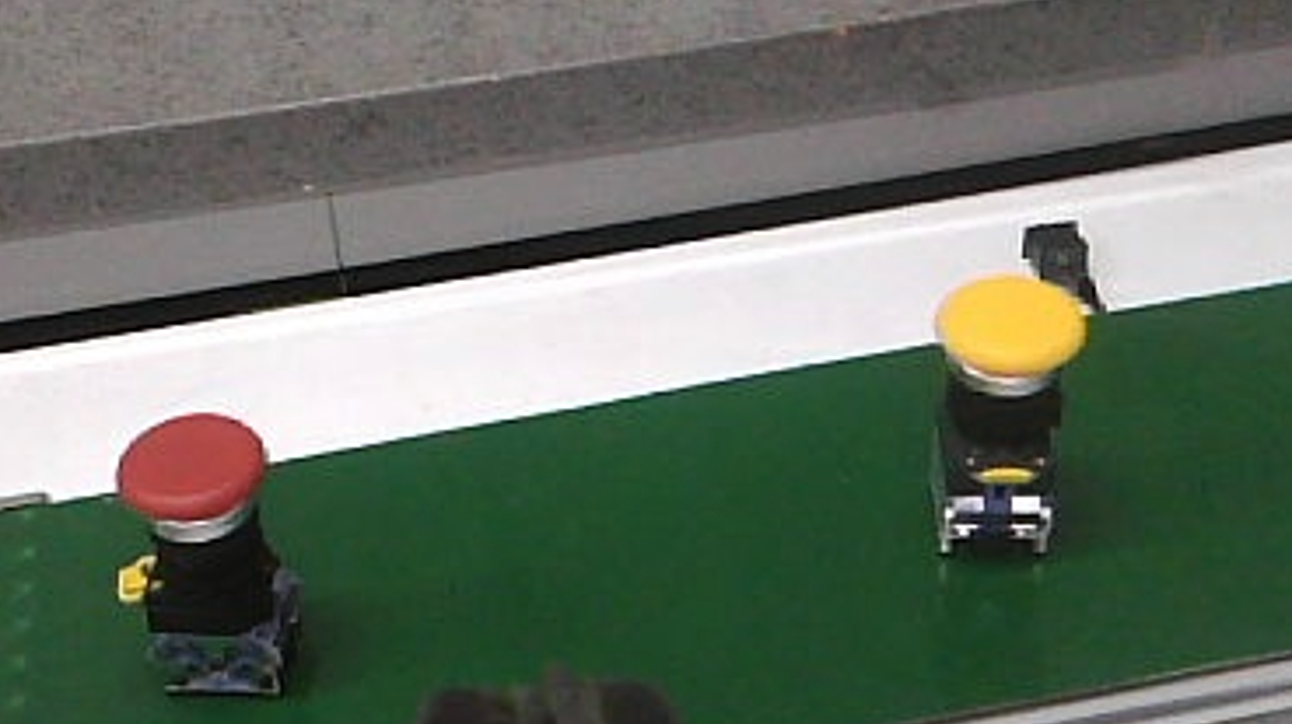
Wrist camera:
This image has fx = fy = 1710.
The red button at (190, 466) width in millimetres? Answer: 37 mm.
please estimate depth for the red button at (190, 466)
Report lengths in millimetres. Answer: 435 mm.
